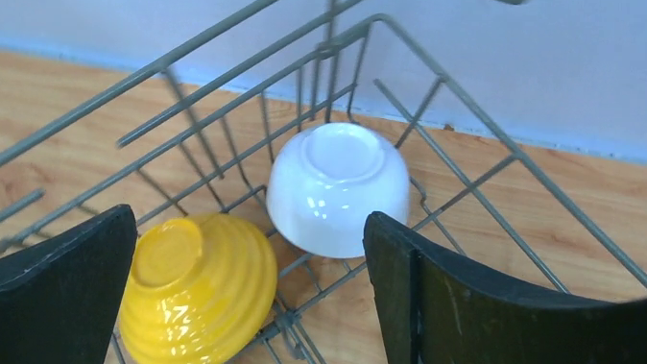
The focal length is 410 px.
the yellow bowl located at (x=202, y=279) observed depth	25.8 cm
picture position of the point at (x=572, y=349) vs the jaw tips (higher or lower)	lower
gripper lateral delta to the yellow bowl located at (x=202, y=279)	3.3 cm left
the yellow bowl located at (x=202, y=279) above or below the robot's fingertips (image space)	below
